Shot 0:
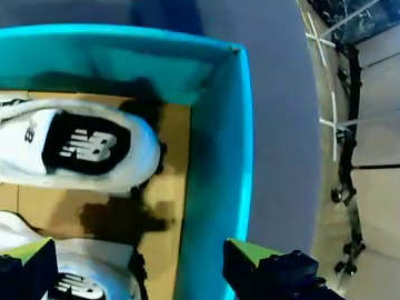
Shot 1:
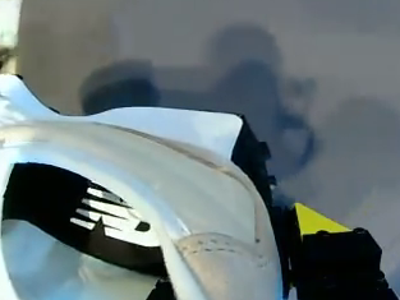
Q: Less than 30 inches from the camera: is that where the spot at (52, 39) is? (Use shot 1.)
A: Yes
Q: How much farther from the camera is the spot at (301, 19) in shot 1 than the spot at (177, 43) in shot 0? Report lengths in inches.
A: 6.6 inches
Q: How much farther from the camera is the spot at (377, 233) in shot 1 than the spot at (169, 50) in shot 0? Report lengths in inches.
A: 8.5 inches
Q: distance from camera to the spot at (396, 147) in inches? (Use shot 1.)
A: 13.5 inches
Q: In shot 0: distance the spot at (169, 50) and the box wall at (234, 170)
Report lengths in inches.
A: 4.1 inches
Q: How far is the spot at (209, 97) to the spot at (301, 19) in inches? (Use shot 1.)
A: 6.9 inches
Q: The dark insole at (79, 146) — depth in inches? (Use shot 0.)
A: 8.3 inches
